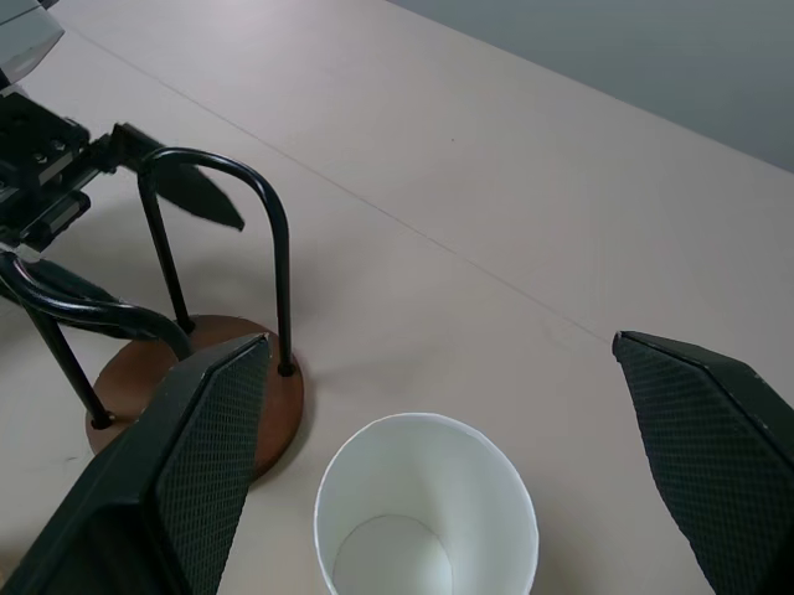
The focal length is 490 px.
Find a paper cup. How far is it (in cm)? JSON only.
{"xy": [423, 508], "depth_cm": 22.4}
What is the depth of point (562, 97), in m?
0.590
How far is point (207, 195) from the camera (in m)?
0.256
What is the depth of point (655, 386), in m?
0.088
